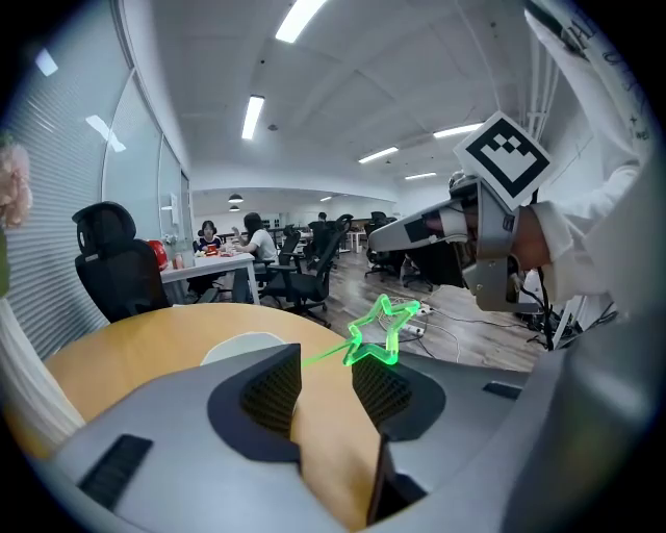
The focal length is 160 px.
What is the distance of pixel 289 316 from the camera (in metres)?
0.41

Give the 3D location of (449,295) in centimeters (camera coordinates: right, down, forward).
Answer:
(173.6, 40.4, 199.1)

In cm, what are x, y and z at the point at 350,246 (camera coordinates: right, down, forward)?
(75.8, -86.7, 624.3)

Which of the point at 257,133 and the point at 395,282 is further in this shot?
the point at 257,133

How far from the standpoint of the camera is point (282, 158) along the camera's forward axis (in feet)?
12.58

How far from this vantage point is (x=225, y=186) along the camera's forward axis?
10.788ft

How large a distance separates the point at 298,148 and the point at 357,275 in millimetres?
4053

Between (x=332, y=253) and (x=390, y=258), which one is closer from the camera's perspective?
(x=332, y=253)

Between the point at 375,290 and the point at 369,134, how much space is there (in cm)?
439.7

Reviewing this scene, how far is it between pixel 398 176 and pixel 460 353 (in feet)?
24.68

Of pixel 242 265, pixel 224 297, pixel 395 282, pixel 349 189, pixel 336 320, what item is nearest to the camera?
pixel 242 265

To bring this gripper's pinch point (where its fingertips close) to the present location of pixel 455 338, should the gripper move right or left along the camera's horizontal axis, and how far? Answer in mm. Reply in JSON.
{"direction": "right", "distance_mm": 1156}

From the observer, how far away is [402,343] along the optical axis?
1266 mm

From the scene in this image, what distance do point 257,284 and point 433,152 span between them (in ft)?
21.31

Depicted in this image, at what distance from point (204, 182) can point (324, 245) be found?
3.36 metres

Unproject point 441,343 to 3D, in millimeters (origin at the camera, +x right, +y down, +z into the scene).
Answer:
(998, 681, 1173)

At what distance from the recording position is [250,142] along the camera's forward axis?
3.17 meters

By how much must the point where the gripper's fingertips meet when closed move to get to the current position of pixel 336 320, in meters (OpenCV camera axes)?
(0.052, 0.528, 1.583)

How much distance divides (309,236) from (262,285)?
1987 mm

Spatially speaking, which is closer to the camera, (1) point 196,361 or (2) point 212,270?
(1) point 196,361

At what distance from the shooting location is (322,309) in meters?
1.93

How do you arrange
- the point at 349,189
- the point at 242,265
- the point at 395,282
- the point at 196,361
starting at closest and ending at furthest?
the point at 196,361 < the point at 242,265 < the point at 395,282 < the point at 349,189

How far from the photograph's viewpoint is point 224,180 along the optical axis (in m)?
3.22

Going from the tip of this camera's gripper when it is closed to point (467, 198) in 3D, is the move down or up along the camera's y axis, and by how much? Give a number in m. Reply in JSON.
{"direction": "up", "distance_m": 0.115}

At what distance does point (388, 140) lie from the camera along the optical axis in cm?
384.2

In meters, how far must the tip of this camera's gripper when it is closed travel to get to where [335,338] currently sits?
0.24

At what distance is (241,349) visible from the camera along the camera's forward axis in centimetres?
17.8
